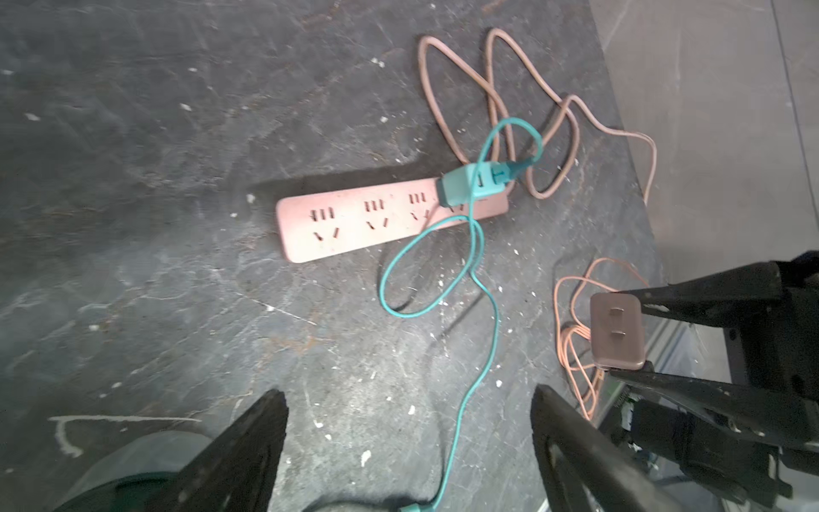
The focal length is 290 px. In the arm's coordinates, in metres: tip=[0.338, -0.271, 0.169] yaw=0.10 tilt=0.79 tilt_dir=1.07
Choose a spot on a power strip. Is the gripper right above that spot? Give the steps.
Power strip: pixel (328, 222)
Going straight down, the gripper lands at: (312, 341)
Error right in the picture ≈ 0.001 m
Error up in the picture ≈ 0.082 m
Picture right, in the arm's axes = (cos(yaw), sin(yaw)) = (cos(0.10), sin(0.10)) = (0.995, 0.100)
Picture up, in the arm's axes = (-sin(yaw), cos(yaw)) = (-0.100, 0.995)
Move = error right × picture right + error up × picture up = 0.001 × (0.995, 0.100) + 0.082 × (-0.100, 0.995) = (-0.007, 0.082) m
Target = tip + move = (0.338, -0.271) + (-0.007, 0.082) = (0.331, -0.189) m
Length of the move = √((-0.007)² + 0.082²) = 0.082 m
Lined up (within 0.02 m)? 0.082 ≥ 0.02, so no
